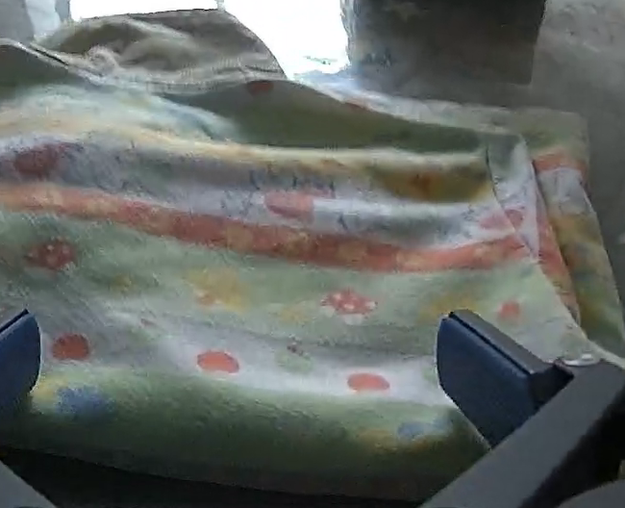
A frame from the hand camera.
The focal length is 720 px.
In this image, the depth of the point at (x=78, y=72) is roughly 25 centimetres.
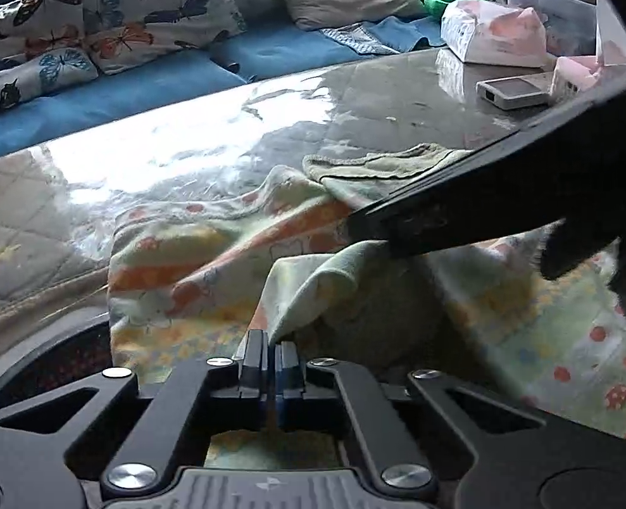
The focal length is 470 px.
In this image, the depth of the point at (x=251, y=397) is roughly 10 centimetres.
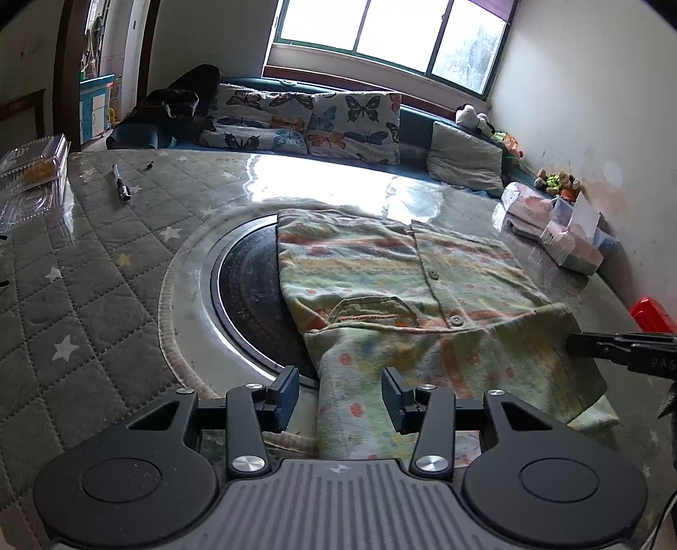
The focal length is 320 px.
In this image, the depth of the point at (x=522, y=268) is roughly 42 centimetres.
